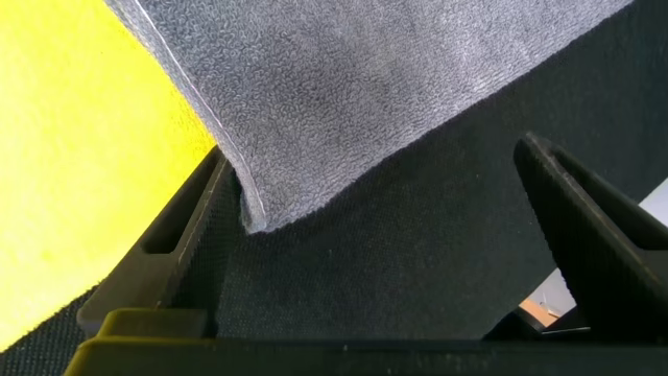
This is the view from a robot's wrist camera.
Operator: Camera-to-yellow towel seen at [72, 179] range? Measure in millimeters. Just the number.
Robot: 104
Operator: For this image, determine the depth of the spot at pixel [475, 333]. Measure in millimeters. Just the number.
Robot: 216
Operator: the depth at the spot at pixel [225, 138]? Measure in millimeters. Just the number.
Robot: 111
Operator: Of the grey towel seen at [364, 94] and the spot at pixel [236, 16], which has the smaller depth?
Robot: spot at pixel [236, 16]
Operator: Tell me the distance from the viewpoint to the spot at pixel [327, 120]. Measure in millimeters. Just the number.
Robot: 129
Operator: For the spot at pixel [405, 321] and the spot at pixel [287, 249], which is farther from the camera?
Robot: spot at pixel [405, 321]
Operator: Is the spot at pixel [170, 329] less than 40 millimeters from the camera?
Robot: No
